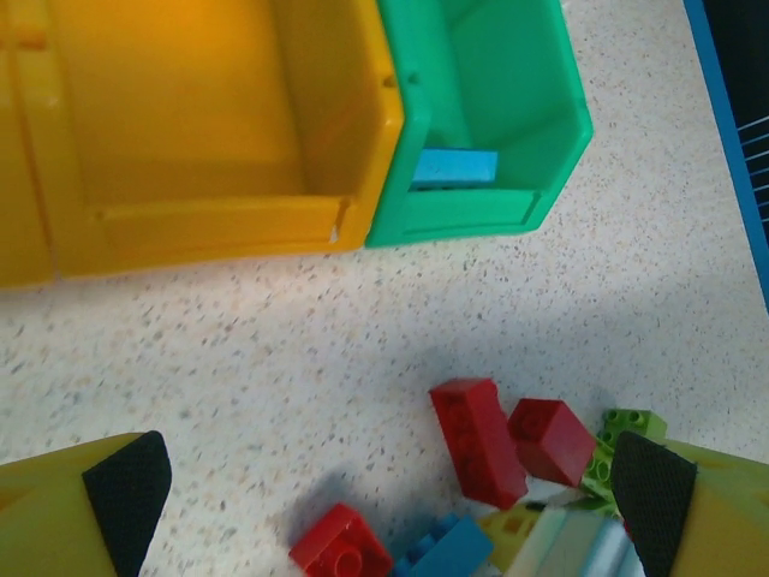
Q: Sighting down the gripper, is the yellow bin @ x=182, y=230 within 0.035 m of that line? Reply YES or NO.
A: NO
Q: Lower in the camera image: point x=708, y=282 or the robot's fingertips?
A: The robot's fingertips
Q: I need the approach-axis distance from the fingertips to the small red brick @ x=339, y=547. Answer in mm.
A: 59 mm
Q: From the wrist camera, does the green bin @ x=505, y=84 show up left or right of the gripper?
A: Right
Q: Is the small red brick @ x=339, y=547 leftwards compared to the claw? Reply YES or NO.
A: YES
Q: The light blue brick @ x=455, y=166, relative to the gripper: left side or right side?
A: Right
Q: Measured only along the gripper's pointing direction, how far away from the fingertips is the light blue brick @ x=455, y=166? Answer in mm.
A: 182 mm
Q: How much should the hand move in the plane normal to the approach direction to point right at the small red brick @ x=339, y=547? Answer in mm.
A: Left by 22 mm; down by 116 mm
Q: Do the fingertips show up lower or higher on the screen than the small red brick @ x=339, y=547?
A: Higher
